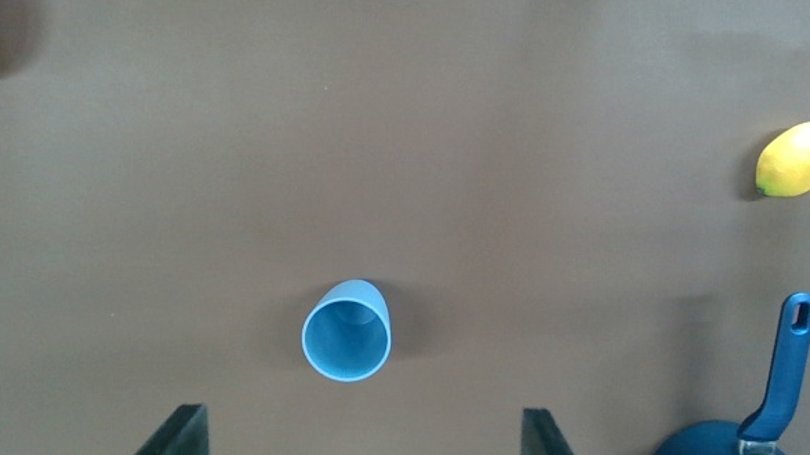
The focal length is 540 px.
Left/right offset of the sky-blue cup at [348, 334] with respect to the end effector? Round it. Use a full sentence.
The side-to-side move that centers the gripper on the sky-blue cup at [348, 334] is 4 cm to the left.
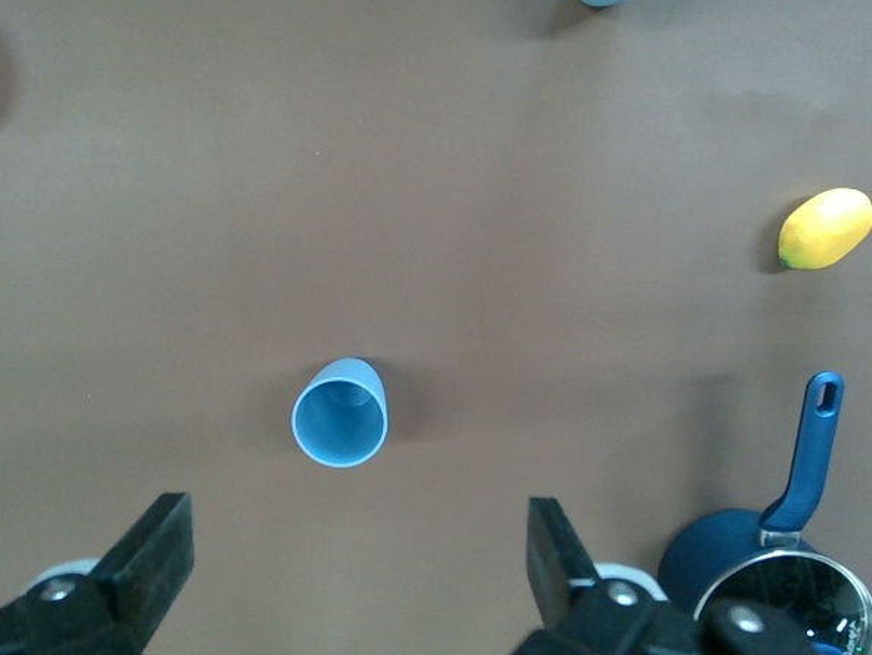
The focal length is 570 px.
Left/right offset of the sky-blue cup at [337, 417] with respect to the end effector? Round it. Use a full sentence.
The side-to-side move that centers the gripper on the sky-blue cup at [337, 417] is 5 cm to the left.
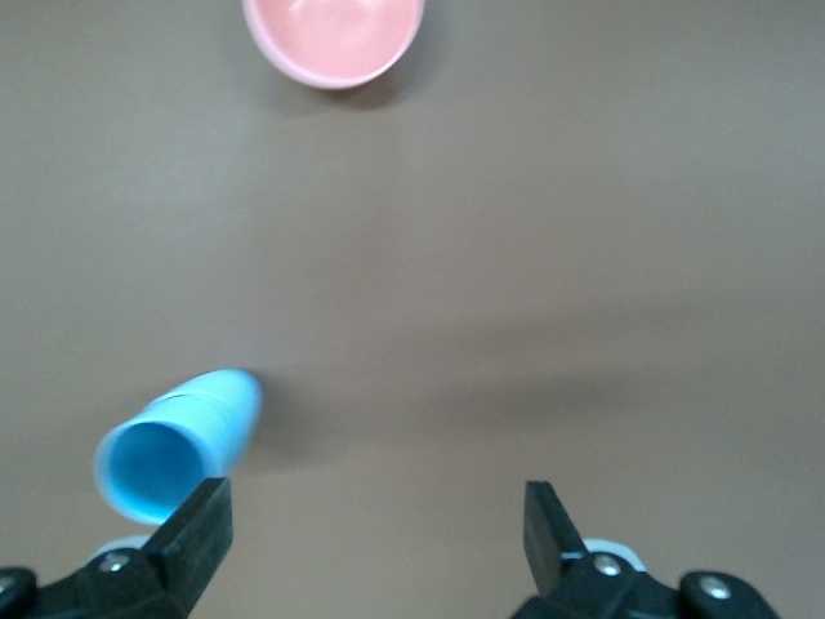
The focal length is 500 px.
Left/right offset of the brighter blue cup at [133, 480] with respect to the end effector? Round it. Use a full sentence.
The side-to-side move that centers the gripper on the brighter blue cup is 19 cm to the left.
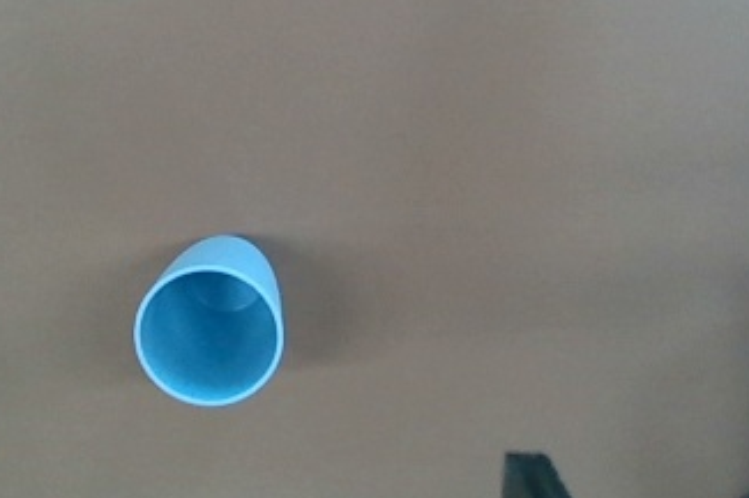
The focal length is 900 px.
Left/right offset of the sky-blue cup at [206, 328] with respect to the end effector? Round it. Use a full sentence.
The side-to-side move that centers the gripper on the sky-blue cup at [206, 328] is 5 cm to the left.
